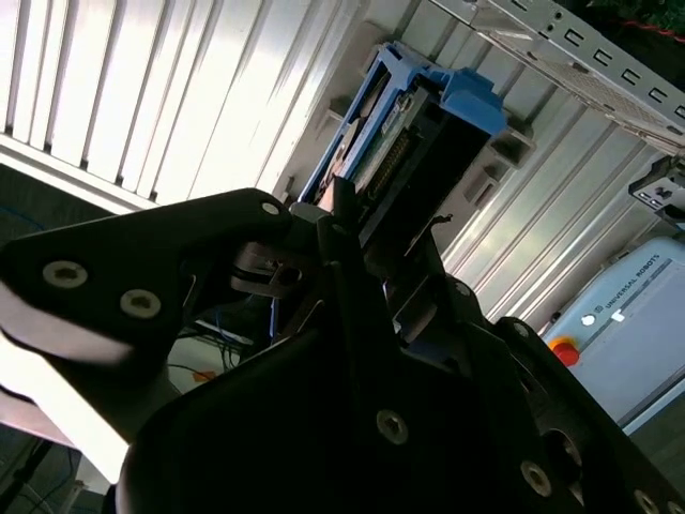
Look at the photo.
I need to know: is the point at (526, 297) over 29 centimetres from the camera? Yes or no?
yes
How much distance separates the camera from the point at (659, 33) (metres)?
0.25 metres
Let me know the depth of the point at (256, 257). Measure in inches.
4 inches
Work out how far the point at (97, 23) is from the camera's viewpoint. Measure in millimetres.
392 millimetres
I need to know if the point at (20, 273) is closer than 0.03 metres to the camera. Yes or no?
no
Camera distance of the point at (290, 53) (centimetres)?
40 centimetres
